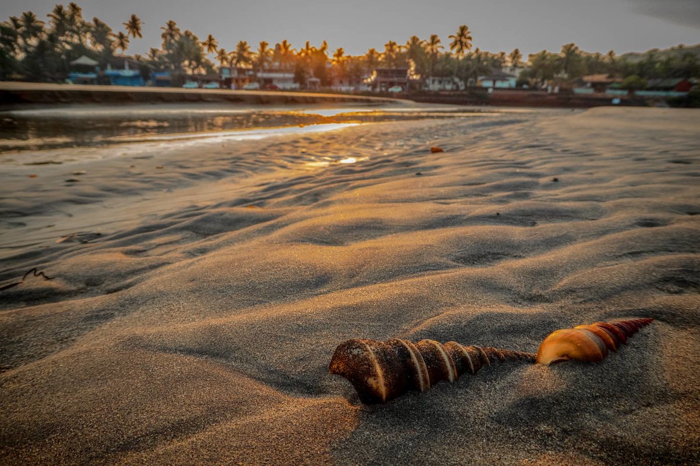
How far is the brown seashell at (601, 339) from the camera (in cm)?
91.0
